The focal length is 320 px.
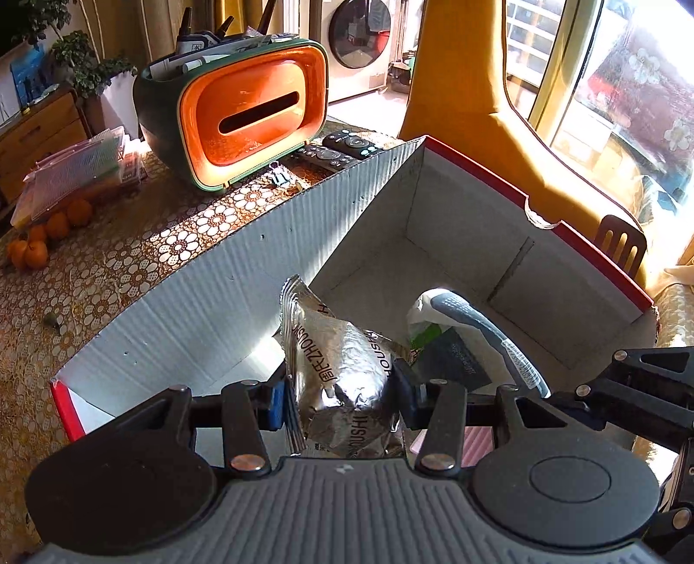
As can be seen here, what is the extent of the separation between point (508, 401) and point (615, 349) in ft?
0.575

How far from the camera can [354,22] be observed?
1314 mm

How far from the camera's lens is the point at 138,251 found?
28.4cm

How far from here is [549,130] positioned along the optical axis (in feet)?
2.413

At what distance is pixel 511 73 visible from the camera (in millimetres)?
1701

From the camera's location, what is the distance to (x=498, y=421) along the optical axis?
0.080 metres

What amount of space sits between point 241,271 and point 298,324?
5.6 cm

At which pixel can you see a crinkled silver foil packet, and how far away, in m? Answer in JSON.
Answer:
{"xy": [343, 382], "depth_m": 0.116}

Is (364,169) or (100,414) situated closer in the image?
(100,414)

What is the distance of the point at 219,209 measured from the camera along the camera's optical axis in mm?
321

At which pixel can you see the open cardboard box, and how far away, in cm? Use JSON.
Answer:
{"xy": [456, 243], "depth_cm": 25.6}

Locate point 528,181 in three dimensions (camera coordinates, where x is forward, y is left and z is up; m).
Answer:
(0.482, -0.328, 0.189)

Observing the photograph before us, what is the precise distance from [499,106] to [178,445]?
0.614 metres

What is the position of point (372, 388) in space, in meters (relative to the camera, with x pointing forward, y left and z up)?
(0.118, -0.011, -0.037)

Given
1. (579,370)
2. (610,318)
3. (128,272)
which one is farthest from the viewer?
(128,272)

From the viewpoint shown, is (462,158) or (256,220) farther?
(462,158)

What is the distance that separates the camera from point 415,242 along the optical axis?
0.295 m

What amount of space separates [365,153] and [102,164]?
13.19 inches

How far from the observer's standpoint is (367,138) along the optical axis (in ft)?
1.359
